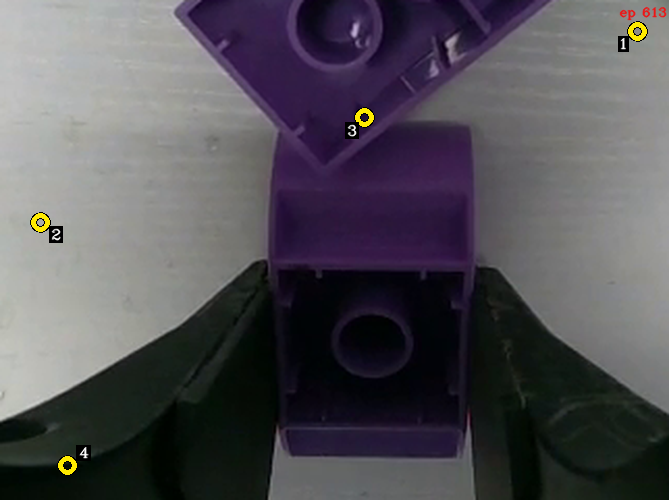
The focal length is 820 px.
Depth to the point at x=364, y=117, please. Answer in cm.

About 11.8 centimetres

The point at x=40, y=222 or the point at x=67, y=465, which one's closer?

The point at x=67, y=465

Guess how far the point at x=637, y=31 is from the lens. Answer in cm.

About 13.0 centimetres

